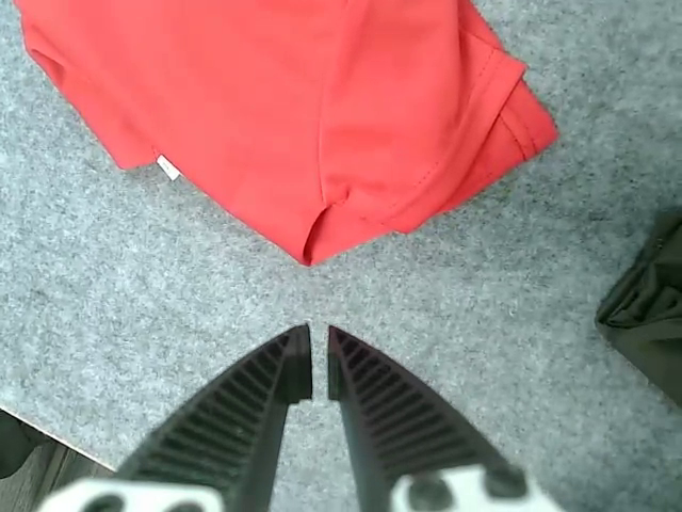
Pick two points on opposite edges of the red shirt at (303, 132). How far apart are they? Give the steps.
True size ≈ 22.9 cm
Edge pixels: (94, 132), (556, 132)
Size in the image = 556 - 94 = 462 px
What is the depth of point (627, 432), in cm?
24.0
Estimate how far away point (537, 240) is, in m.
0.237
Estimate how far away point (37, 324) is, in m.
0.279
